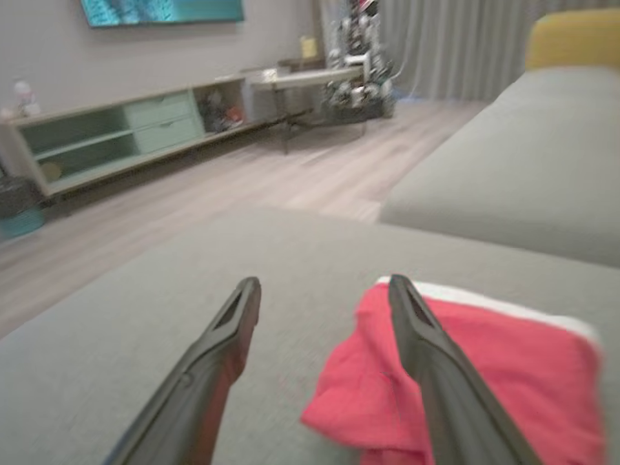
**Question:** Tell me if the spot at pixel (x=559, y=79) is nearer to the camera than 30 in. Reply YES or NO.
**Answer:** NO.

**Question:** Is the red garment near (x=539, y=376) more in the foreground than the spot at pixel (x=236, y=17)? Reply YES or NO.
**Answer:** YES.

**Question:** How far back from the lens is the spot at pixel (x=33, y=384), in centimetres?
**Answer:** About 30.4 cm.

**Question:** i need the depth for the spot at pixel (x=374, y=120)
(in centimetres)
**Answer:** 300.1 cm from the camera.

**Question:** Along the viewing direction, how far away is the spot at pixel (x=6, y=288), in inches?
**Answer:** It's about 48.2 in away.

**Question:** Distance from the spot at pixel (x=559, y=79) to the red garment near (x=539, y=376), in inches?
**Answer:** It's about 79.2 in.

